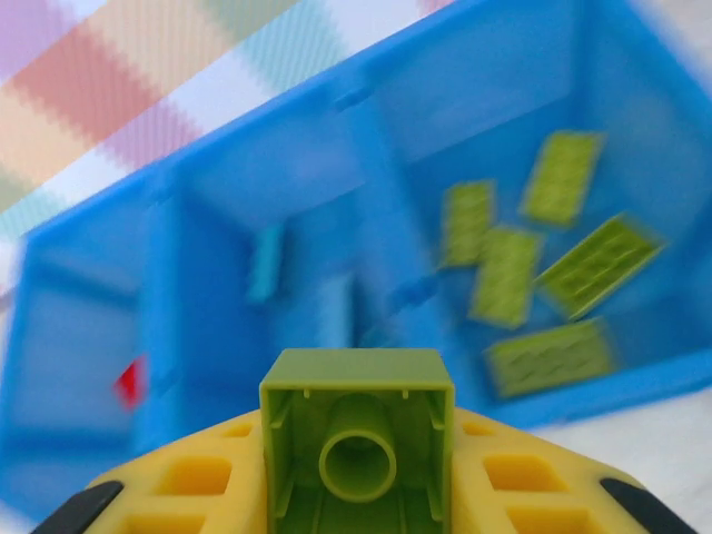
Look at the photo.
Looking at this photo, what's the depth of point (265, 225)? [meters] Around 0.386 meters
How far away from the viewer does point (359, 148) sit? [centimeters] Around 25.0 centimeters
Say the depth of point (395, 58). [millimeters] Around 276 millimeters
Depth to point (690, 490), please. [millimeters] Around 225 millimeters
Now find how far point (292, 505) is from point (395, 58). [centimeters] Around 27.1 centimeters
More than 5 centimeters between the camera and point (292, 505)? Yes
